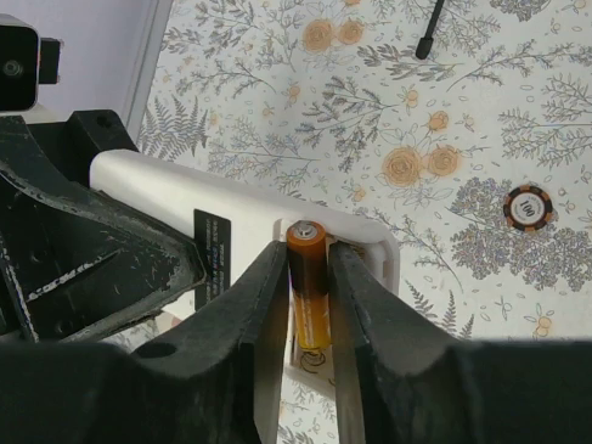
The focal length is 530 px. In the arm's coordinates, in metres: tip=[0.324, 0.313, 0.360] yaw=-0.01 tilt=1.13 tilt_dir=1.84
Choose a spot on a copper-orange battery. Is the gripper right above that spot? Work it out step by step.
Copper-orange battery: at (308, 286)
Where the gripper would land: (308, 253)
Error right in the picture ≈ 0.001 m
Error up in the picture ≈ -0.009 m
Picture right, in the arm's axes = (cos(yaw), sin(yaw)) = (cos(-0.01), sin(-0.01)) = (1.000, -0.010)
Picture up, in the arm's axes = (-sin(yaw), cos(yaw)) = (0.010, 1.000)
Move = error right · picture right + error up · picture up = 0.001 · (1.000, -0.010) + (-0.009) · (0.010, 1.000) = (0.001, -0.009) m
Goal = tip + move = (0.324, 0.313) + (0.001, -0.009) = (0.325, 0.304) m
Distance to move = √(0.001² + (-0.009)²) = 0.009 m
Lined up (within 0.02 m)? 0.009 < 0.02, so yes
